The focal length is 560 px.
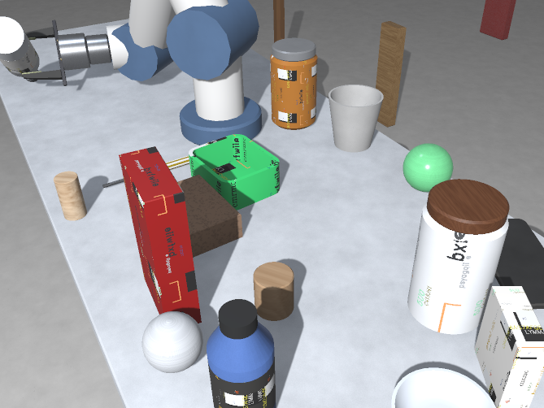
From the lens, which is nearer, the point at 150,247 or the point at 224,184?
the point at 150,247

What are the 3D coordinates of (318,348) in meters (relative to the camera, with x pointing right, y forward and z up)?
(0.046, 0.554, -0.143)

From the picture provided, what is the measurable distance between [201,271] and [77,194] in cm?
20.3

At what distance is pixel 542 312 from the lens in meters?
0.586

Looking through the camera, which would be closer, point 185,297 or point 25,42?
point 185,297

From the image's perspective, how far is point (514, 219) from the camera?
0.704 metres

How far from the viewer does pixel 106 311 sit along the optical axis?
1.975ft

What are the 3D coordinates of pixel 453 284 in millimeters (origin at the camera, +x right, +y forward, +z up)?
(169, 520, -76)

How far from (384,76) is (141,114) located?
166.3cm

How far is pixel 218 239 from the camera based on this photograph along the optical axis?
0.679 meters

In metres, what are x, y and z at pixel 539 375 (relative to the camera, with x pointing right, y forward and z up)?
(0.221, 0.458, -0.142)

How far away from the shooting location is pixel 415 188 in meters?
0.758

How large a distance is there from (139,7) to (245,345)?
66.3 cm

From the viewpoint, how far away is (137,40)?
3.240 feet

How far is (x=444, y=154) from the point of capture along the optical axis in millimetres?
737

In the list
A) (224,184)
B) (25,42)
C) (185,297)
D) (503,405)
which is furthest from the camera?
(25,42)

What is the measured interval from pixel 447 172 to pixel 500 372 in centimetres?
32.0

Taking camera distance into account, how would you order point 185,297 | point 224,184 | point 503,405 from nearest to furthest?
point 503,405
point 185,297
point 224,184

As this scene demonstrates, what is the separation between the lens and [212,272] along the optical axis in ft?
2.129

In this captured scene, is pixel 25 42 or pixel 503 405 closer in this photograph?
pixel 503 405

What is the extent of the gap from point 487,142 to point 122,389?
2205mm

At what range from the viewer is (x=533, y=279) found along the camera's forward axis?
616mm

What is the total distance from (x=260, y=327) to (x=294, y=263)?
217 millimetres
